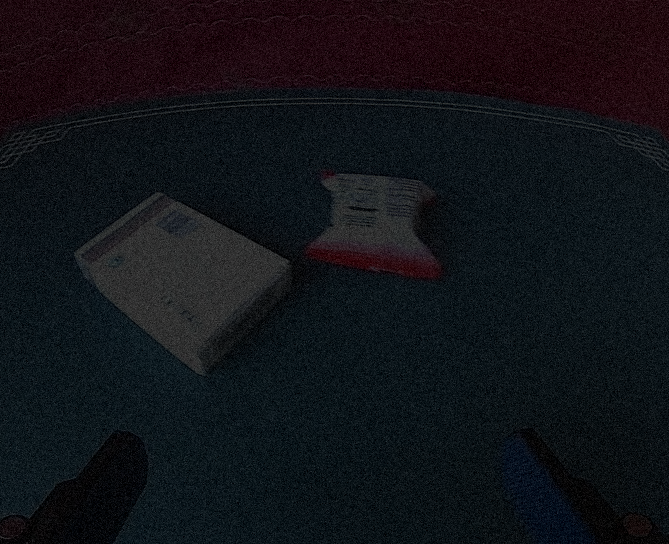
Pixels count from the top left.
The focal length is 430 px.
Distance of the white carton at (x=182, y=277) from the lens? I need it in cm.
It's 19.4 centimetres away.

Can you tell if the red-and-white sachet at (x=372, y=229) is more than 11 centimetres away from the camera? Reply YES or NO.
YES

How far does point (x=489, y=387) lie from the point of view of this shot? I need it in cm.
18.2 centimetres, roughly.

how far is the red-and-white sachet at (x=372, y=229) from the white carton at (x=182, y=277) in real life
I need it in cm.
I'd say 9.6 centimetres.

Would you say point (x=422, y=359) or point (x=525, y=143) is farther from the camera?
That would be point (x=525, y=143).

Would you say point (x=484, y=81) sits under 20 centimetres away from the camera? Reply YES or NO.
NO

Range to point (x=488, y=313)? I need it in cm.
Roughly 21.2 centimetres from the viewpoint.

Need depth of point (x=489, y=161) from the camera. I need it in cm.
I'd say 31.7 centimetres.

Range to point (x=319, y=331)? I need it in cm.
About 20.1 centimetres.

